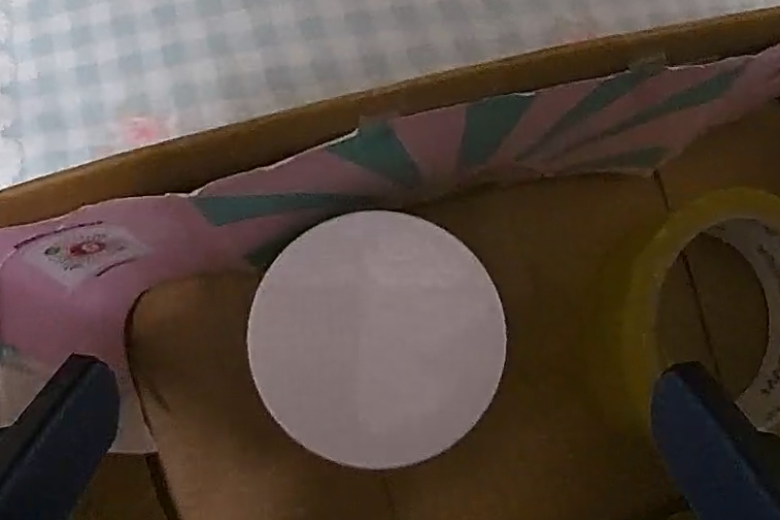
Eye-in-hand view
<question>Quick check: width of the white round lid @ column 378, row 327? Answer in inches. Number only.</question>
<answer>2.7</answer>
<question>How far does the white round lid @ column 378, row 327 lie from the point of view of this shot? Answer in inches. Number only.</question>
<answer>6.4</answer>
